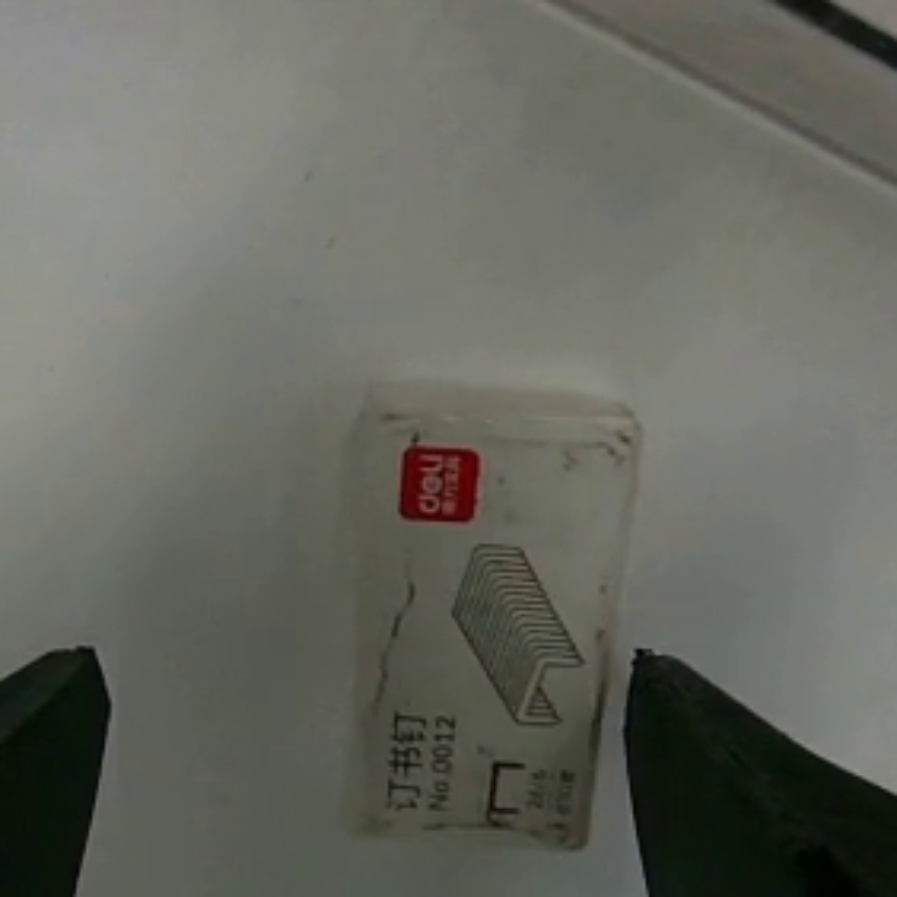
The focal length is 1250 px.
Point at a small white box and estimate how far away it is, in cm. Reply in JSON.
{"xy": [494, 513], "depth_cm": 13.9}
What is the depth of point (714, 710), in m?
0.121
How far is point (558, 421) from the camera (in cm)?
13.7
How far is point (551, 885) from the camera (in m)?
0.168
